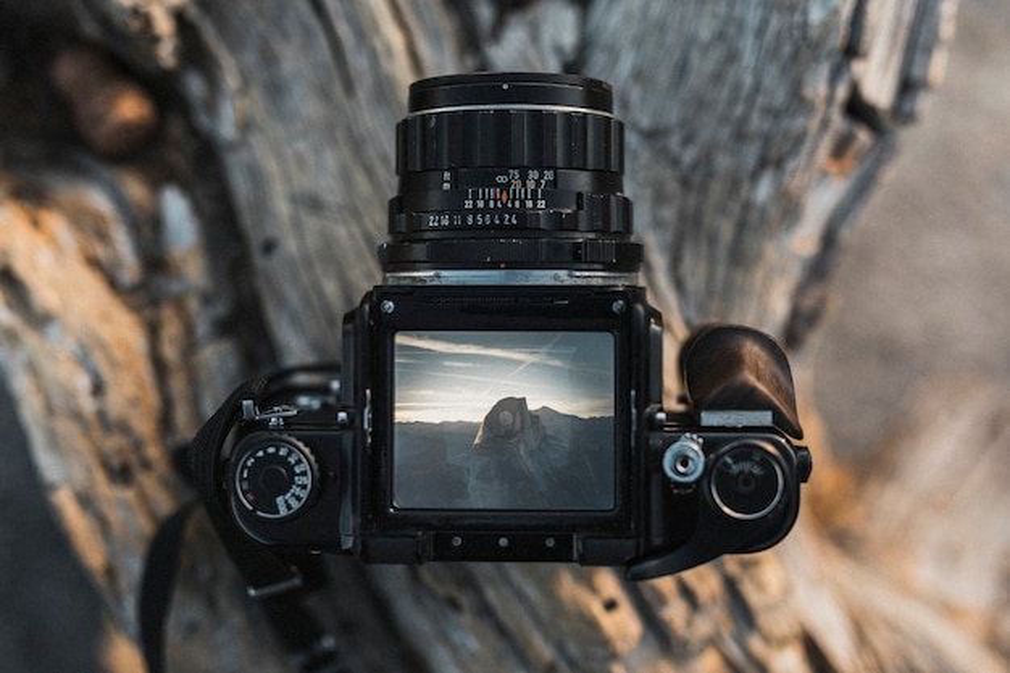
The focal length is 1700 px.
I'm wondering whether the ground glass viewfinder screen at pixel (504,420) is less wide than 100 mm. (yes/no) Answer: yes
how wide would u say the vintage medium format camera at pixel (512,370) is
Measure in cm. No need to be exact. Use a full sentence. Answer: To fit around the vintage medium format camera at pixel (512,370), the fingers should spread 18 cm.
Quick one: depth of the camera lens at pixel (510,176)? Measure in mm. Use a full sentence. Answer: The range from the camera to the camera lens at pixel (510,176) is 554 mm.
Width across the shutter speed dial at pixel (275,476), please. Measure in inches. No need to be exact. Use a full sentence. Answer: To fit around the shutter speed dial at pixel (275,476), the fingers should spread 1 in.
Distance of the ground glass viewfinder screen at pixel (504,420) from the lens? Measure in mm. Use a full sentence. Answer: Along the camera's viewing axis, the ground glass viewfinder screen at pixel (504,420) is 549 mm out.
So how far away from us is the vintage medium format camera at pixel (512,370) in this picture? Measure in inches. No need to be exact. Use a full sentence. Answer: The vintage medium format camera at pixel (512,370) sits 22 in from the camera.
